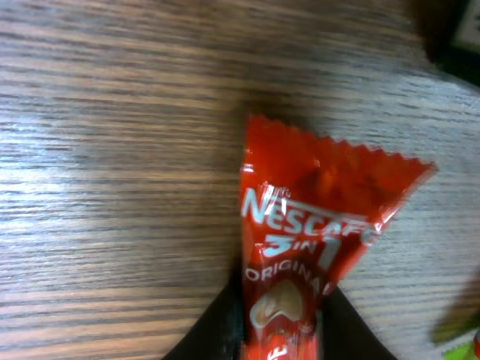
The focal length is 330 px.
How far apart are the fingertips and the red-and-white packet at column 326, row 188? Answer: 0.047 metres
